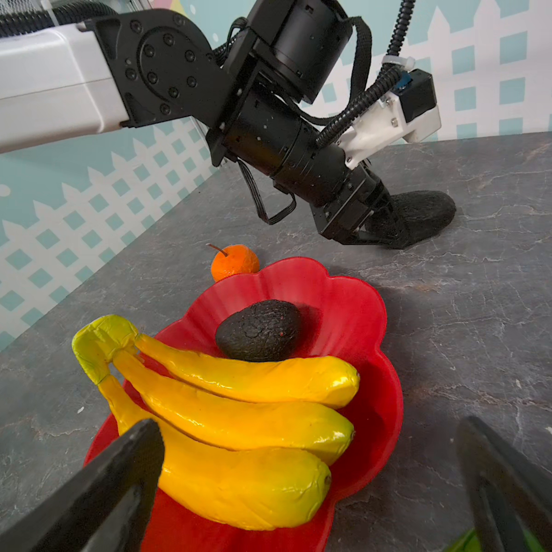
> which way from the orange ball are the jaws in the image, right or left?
right
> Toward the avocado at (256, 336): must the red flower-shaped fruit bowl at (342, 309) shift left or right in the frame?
left
